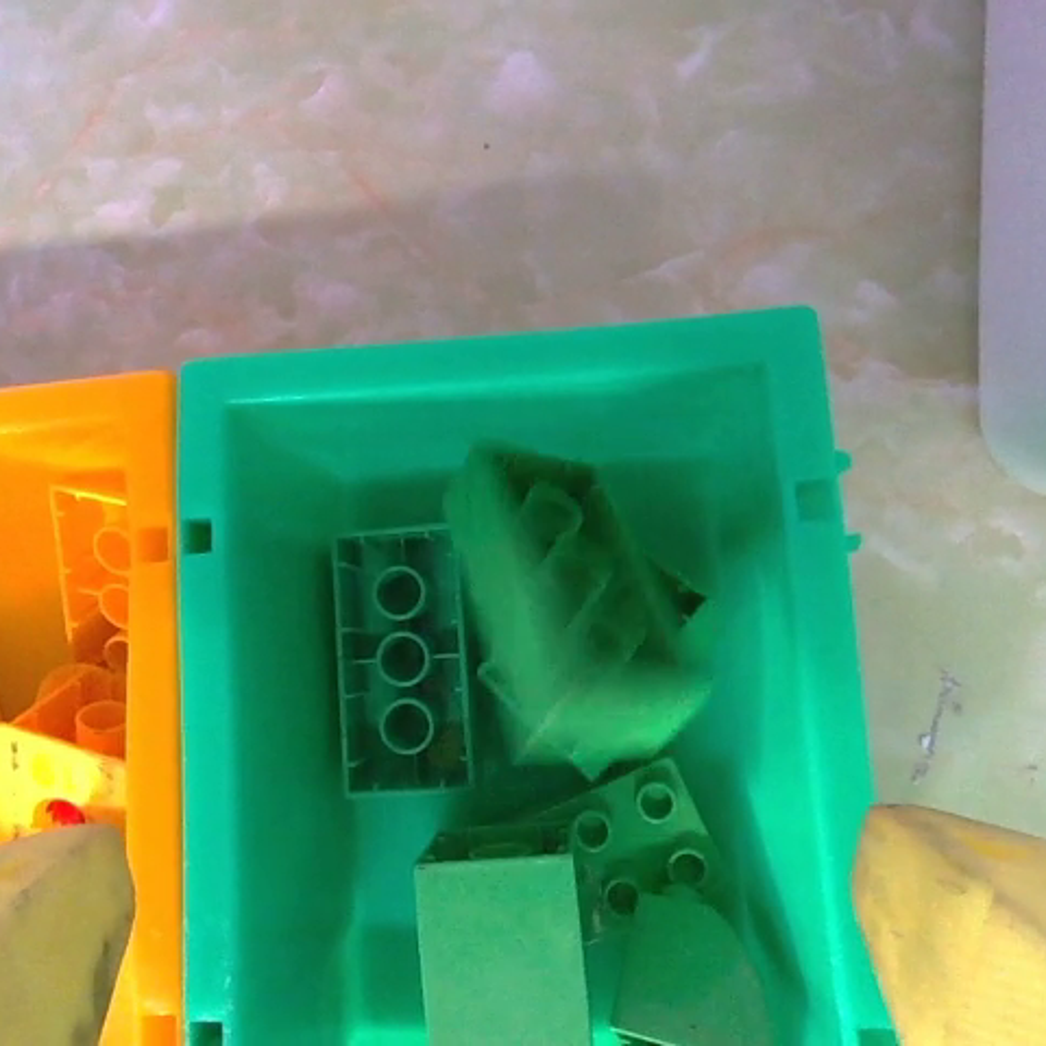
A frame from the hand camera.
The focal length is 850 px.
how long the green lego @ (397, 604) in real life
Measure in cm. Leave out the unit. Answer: 6.2
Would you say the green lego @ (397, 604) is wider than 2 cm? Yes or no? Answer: Yes.
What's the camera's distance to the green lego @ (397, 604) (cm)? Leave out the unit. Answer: 20.9
